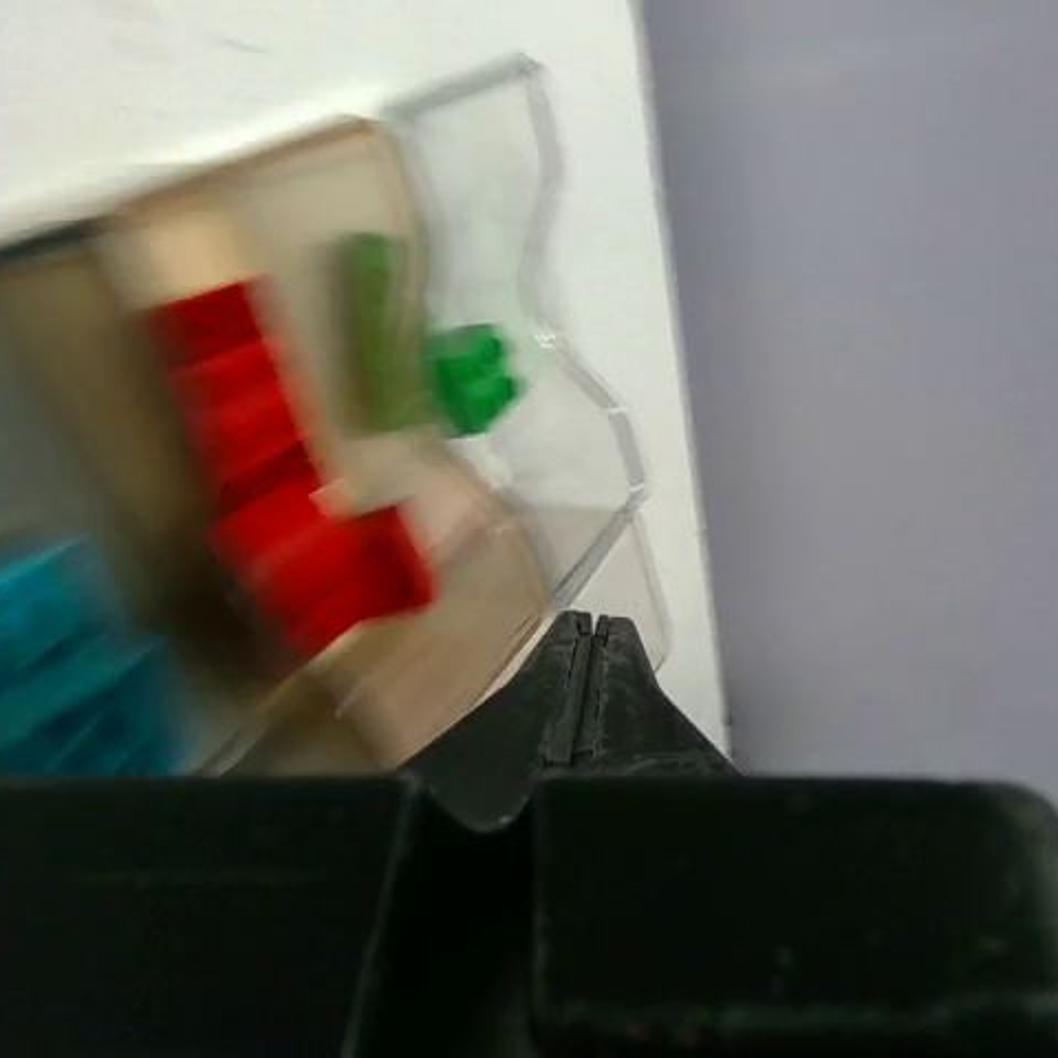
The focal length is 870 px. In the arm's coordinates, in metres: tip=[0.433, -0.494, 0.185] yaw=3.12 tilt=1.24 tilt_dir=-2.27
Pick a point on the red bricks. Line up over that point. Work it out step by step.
Red bricks: at (294, 497)
Spot straight below the gripper: (100, 584)
Error right in the picture ≈ 0.036 m
Error up in the picture ≈ 0.023 m
Picture right, in the arm's axes = (cos(yaw), sin(yaw)) = (cos(3.12), sin(3.12)) = (-1.000, 0.022)
Picture up, in the arm's axes = (-sin(yaw), cos(yaw)) = (-0.022, -1.000)
Move = error right * picture right + error up * picture up = 0.036 * (-1.000, 0.022) + 0.023 * (-0.022, -1.000) = (-0.037, -0.022) m
Goal = tip + move = (0.433, -0.494) + (-0.037, -0.022) = (0.396, -0.516) m
Length of the move = sqrt((-0.037)^2 + (-0.022)^2) = 0.043 m
Lined up to begin with (within 0.02 m)? 0.043 >= 0.02, so no
